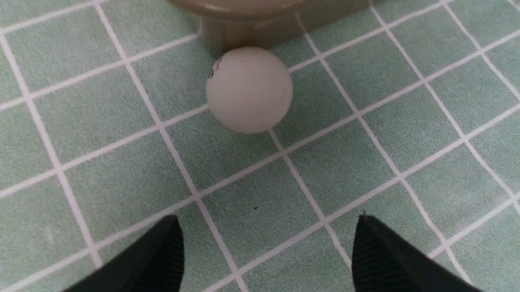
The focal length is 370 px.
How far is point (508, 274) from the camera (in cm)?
18.5
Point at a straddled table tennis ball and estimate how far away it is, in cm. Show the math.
Pixel: (250, 81)
Opposite edges: (206, 90), (292, 90)
Size in the image = 292 - 206 = 86 px
True size: about 3.9 cm
Depth = focal length * true size / size in the image = 370 * 3.9 / 86 = 16.8 cm
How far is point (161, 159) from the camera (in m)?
0.176
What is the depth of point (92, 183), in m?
0.167
